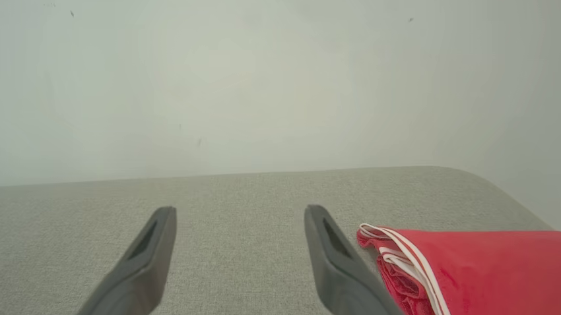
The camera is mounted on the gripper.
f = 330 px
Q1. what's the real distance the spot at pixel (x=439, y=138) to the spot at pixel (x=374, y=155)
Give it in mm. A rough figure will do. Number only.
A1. 120

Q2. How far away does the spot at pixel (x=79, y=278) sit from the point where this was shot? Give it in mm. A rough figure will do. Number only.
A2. 266

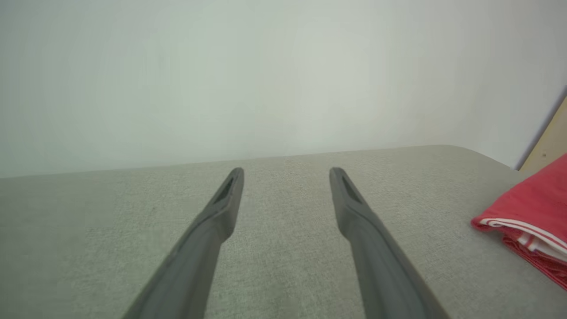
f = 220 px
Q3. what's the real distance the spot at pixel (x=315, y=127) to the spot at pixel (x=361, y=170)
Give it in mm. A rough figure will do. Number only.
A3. 213

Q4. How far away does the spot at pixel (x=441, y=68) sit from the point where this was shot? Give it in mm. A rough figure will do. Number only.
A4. 568

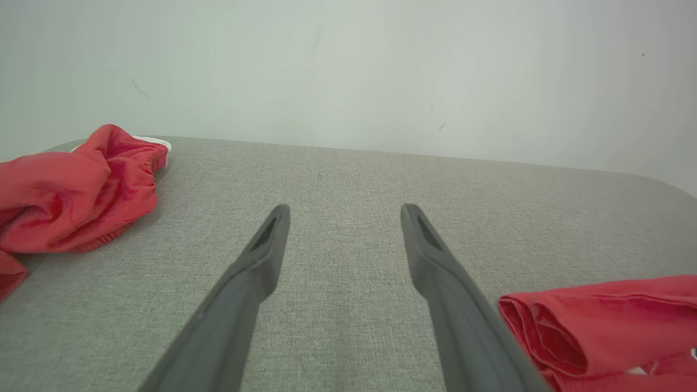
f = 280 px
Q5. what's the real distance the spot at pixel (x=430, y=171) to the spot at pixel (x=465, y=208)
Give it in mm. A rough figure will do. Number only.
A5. 82

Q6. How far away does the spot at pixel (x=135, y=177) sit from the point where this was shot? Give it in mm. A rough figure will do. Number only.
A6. 207

